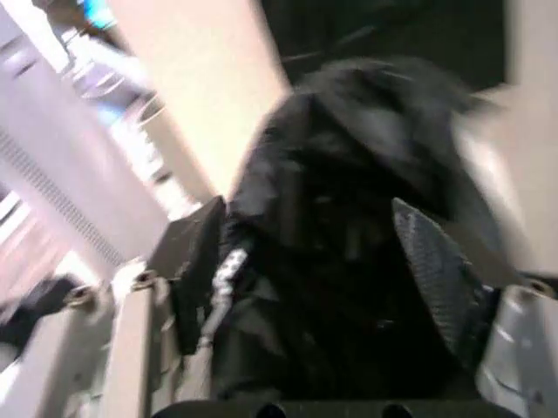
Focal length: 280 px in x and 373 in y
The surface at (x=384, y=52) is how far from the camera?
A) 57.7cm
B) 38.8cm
B)

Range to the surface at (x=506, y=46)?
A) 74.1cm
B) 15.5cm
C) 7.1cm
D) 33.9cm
D)

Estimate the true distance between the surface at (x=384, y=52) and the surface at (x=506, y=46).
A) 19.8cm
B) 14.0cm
B)

